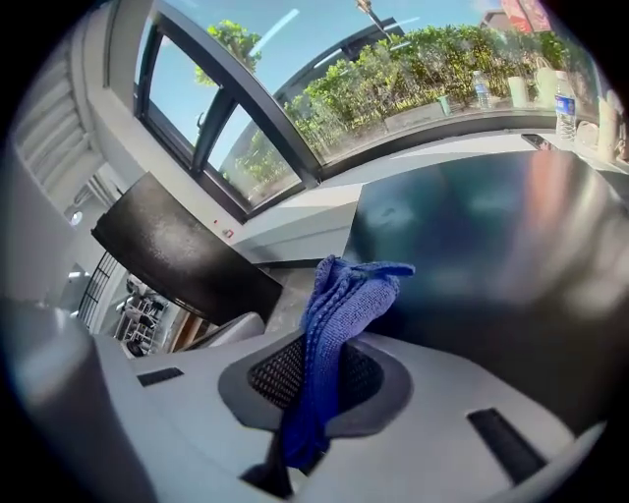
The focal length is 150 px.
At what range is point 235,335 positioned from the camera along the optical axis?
0.099 metres

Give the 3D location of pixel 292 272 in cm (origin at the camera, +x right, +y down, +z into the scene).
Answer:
(-20.6, 13.3, 109.0)

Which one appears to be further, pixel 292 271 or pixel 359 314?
pixel 292 271

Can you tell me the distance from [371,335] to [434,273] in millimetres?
75

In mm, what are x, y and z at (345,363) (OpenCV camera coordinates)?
(16, 69, 81)

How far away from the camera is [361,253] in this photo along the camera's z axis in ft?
0.548

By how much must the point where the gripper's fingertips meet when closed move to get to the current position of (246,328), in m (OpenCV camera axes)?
(-0.055, 0.009, 0.004)

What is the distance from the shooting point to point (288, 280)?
1.060 metres

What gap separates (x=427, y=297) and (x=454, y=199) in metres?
0.123

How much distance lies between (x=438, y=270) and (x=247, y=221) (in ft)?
4.827

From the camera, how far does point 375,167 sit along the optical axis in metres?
0.507

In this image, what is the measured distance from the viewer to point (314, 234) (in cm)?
65.5

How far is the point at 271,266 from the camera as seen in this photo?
125.8cm

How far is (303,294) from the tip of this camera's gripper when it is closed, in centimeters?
82.0

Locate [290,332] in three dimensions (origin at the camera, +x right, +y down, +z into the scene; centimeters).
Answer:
(-1.9, 5.1, 9.0)

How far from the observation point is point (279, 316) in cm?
89.5

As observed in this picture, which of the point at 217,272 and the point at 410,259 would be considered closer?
the point at 410,259

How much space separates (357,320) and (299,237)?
653 mm

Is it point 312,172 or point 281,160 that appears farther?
point 281,160

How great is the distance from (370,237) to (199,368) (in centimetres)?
18.6

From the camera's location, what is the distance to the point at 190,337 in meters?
1.239

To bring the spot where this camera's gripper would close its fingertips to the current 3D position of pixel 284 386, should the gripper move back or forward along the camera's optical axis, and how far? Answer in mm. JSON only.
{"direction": "back", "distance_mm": 35}

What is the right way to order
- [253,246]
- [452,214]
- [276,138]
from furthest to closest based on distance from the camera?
[253,246] > [276,138] > [452,214]

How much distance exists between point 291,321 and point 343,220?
2.116 feet

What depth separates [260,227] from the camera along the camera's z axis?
2.862ft

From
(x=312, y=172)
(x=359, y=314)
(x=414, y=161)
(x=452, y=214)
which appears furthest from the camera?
(x=312, y=172)

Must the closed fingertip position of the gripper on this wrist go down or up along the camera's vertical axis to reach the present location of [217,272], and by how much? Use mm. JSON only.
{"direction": "down", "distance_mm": 44}
